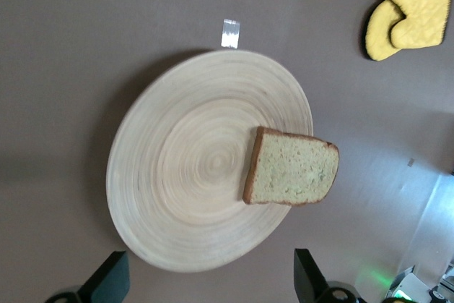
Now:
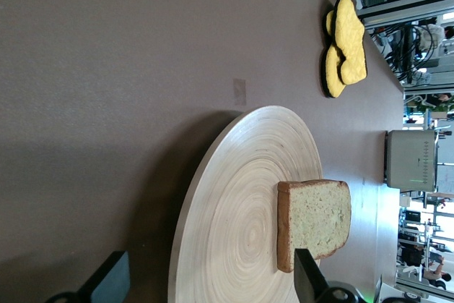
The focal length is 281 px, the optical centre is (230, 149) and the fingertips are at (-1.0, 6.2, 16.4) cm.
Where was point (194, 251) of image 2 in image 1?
[142, 150]
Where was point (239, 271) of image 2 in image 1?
[196, 185]
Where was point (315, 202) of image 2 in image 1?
[291, 154]
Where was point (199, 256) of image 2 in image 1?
[149, 155]
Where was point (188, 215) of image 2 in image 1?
[130, 118]
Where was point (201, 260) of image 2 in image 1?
[151, 160]
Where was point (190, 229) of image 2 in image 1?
[135, 130]
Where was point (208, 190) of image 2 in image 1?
[162, 108]
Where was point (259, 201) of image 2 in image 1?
[231, 136]
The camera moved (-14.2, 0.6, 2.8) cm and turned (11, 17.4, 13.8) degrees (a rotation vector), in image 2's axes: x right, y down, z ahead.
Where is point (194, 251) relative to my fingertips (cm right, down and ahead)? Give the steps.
In image 1: (142, 150)
Lens distortion: small
Corrected for the turn = (142, 150) rotated by (-11, -17.4, -13.8) degrees = (42, 246)
Disparity in x = 42 - 194 = -152 px
Pixels from centre = 42 - 230 = -188 px
Depth = (focal length * move right - pixels from centre * move ahead) / disparity = (281 * (-14.2) - (-188) * 2.8) / (-152) = (-3990.2 - (-526.4)) / (-152) = -3463.8 / (-152) = 22.8 cm
Right of the camera = (x - centre x) * depth / focal length = (194 - 230) * 22.8 / 281 = -2.9 cm
Down from the camera = (y - centre y) * depth / focal length = (251 - 149) * 22.8 / 281 = 8.3 cm
Offset = (right, down, depth) - fingertips = (-2.9, 8.3, 22.8) - (-1.0, 6.2, 16.4) = (-1.9, 2.1, 6.4) cm
Would closing now pinch that exact spot? no
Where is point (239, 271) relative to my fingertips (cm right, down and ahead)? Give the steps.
In image 1: (196, 185)
Lens distortion: small
Corrected for the turn = (196, 185) rotated by (-11, -17.4, -13.8) degrees = (118, 267)
Disparity in x = 118 - 239 = -121 px
Pixels from centre = 118 - 230 = -112 px
Depth = (focal length * move right - pixels from centre * move ahead) / disparity = (281 * (-14.2) - (-112) * 2.8) / (-121) = (-3990.2 - (-313.6)) / (-121) = -3676.6 / (-121) = 30.4 cm
Right of the camera = (x - centre x) * depth / focal length = (239 - 230) * 30.4 / 281 = 1.0 cm
Down from the camera = (y - centre y) * depth / focal length = (271 - 149) * 30.4 / 281 = 13.2 cm
Offset = (right, down, depth) - fingertips = (1.0, 13.2, 30.4) - (-1.0, 6.2, 16.4) = (2.0, 7.0, 14.0) cm
Would closing now pinch that exact spot? no
